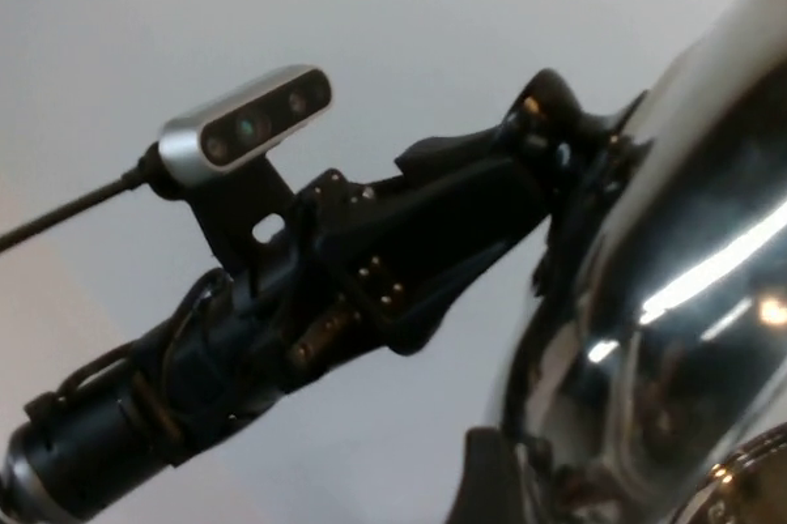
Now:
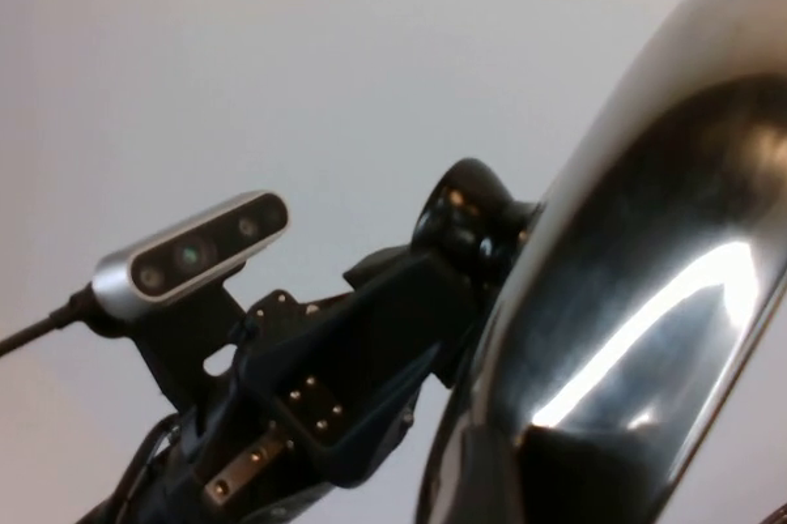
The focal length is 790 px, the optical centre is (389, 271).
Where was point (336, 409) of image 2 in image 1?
moved
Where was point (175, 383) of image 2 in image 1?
moved
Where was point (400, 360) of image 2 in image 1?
moved
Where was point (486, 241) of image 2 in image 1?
moved
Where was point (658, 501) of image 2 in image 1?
moved
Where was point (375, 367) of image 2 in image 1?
moved
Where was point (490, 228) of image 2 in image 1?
moved
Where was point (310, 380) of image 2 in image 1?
moved
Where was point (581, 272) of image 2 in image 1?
moved
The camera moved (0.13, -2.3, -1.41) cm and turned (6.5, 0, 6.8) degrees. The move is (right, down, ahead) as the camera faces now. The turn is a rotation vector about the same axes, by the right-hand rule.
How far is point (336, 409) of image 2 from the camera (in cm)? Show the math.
In image 1: it moved, so can't triangulate
Depth ≈ 22.0 cm
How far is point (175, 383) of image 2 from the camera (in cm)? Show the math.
In image 1: it moved, so can't triangulate
Depth ≈ 27.1 cm
